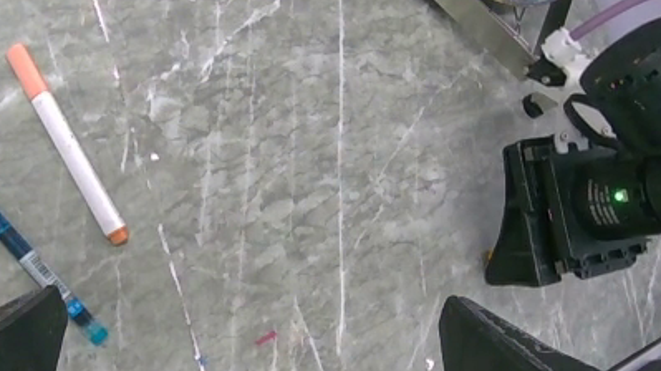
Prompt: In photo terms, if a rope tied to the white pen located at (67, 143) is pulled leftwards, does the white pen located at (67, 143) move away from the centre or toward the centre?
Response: Away from the centre.

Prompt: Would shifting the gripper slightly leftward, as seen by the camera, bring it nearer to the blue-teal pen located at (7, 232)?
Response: Yes.

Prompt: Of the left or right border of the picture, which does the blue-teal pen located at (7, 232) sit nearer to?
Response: Left.

